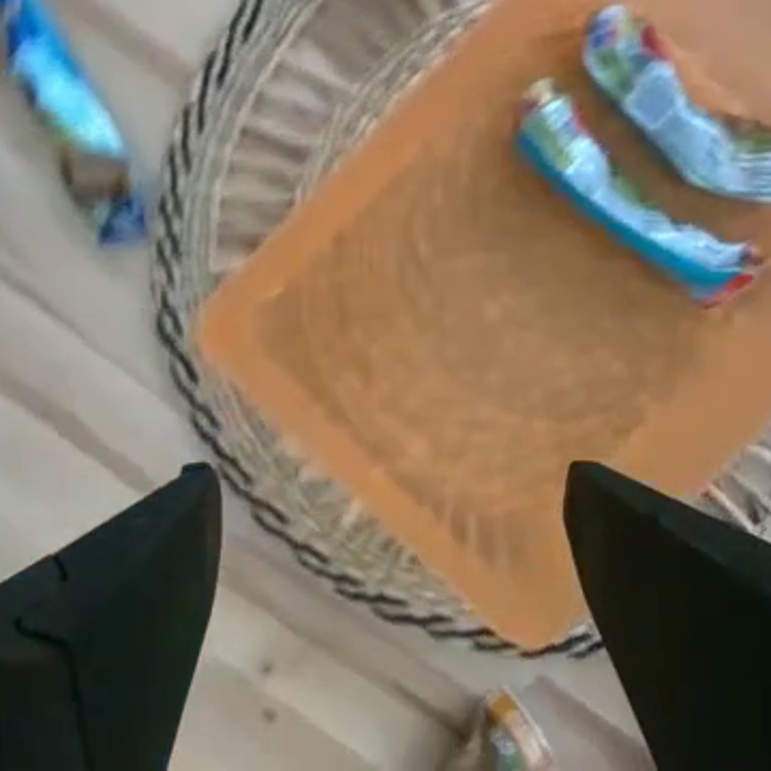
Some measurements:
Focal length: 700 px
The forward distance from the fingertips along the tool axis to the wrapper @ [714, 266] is 19.6 cm.
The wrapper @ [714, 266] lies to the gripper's right.
